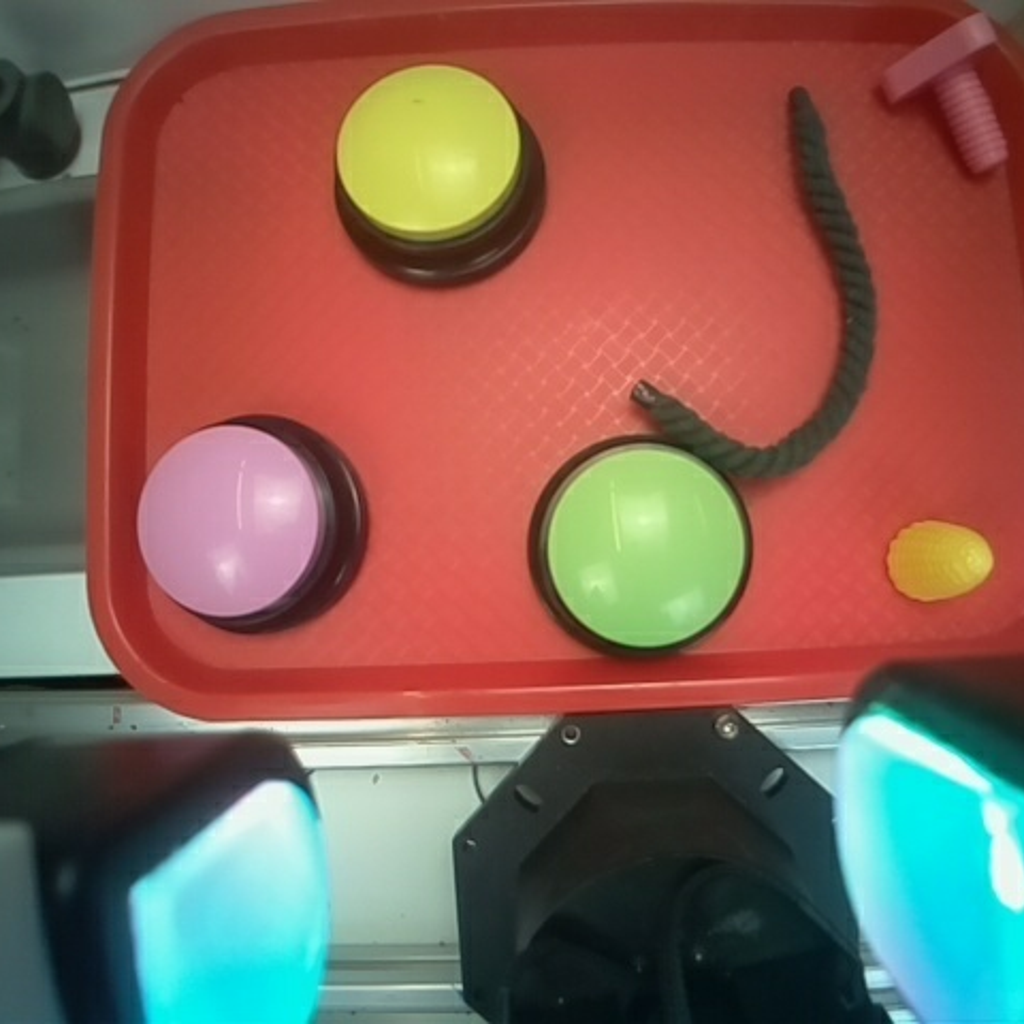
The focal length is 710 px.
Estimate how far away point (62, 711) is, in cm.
29.1
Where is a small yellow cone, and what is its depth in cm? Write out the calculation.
Pixel: (939, 560)
Edge pixels: (886, 562), (993, 562)
Size in pixels = 993 - 886 = 107 px
True size ~ 3.9 cm
Distance = focal length * true size / size in pixels = 710 * 3.9 / 107 = 25.9 cm
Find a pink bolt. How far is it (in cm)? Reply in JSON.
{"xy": [956, 82], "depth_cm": 27.7}
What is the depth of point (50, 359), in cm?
30.3
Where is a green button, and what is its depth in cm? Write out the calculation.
Pixel: (641, 545)
Edge pixels: (641, 438), (641, 656)
Size in pixels = 656 - 438 = 218 px
True size ~ 7.9 cm
Distance = focal length * true size / size in pixels = 710 * 7.9 / 218 = 25.7 cm
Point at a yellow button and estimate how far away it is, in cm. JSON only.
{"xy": [429, 150], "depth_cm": 25.5}
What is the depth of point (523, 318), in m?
0.290
